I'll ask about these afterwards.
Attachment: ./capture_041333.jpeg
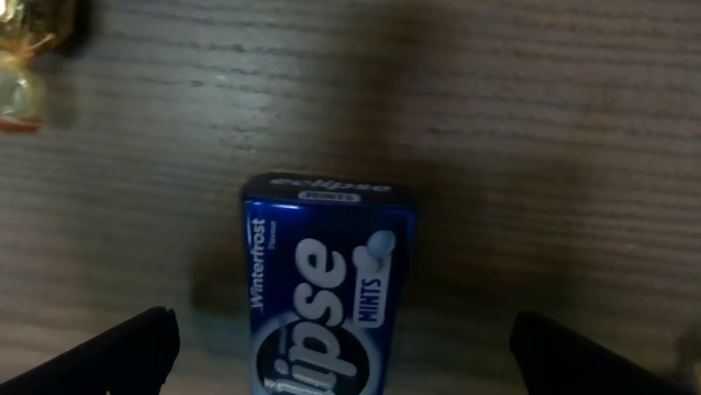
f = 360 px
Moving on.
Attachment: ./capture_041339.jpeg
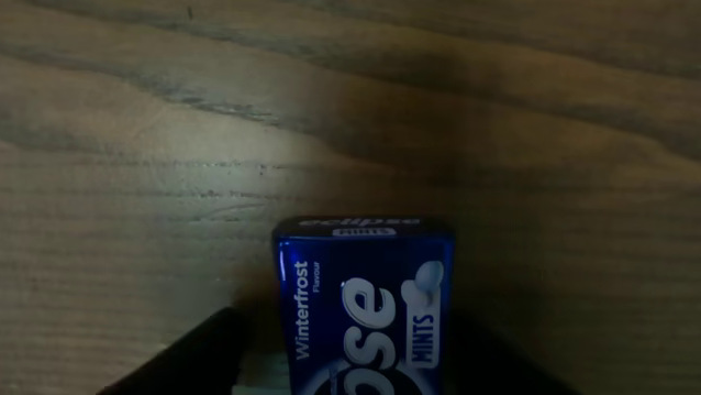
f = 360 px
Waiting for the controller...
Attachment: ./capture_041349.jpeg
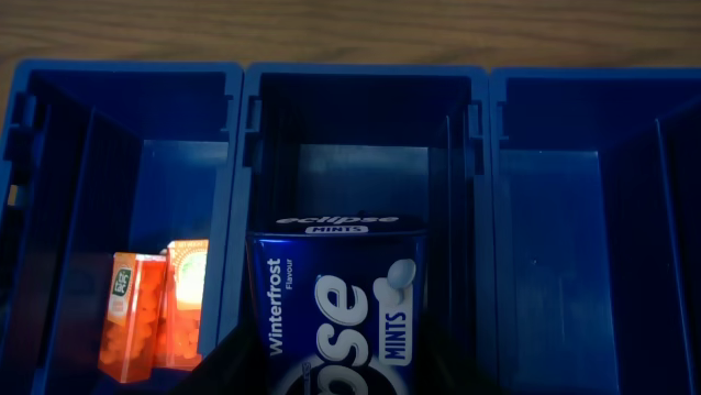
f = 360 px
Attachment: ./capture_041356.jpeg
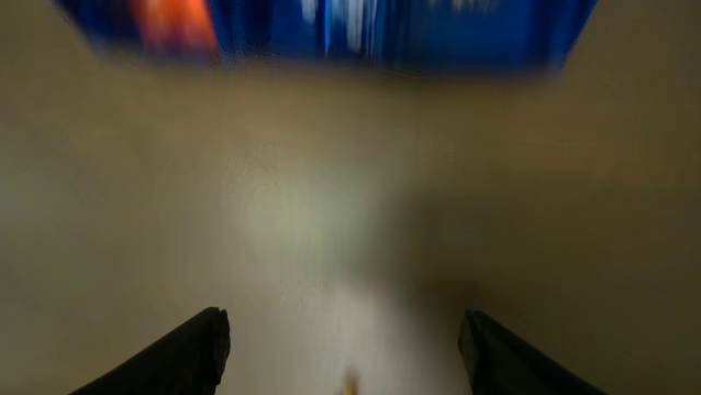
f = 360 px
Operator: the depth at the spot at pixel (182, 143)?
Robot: around 29.3 cm
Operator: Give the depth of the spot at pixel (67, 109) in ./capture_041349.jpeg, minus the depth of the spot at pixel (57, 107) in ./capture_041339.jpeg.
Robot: 7.9 cm
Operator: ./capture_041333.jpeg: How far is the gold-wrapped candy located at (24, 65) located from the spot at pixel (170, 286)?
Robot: around 6.6 cm
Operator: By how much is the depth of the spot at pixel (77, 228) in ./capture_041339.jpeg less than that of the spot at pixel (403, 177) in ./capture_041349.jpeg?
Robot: 11.6 cm
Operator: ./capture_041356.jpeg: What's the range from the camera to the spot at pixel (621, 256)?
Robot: around 24.8 cm
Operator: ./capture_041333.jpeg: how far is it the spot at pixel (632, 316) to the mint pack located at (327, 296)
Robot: around 9.3 cm
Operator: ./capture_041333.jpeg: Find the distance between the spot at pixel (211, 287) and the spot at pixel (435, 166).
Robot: around 7.3 cm
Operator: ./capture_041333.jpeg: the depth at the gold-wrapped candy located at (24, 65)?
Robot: around 8.4 cm
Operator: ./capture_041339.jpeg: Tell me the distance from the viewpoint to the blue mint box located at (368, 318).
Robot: around 7.7 cm
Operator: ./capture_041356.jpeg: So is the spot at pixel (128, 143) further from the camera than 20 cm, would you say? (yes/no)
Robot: yes
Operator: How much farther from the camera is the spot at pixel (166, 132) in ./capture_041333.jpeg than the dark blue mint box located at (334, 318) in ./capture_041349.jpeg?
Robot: 2.0 cm
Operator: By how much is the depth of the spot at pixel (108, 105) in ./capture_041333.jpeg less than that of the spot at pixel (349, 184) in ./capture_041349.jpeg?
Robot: 12.0 cm
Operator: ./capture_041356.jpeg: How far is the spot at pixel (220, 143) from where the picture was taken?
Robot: around 29.0 cm
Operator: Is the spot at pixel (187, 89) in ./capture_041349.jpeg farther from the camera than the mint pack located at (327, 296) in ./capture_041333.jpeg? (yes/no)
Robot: yes
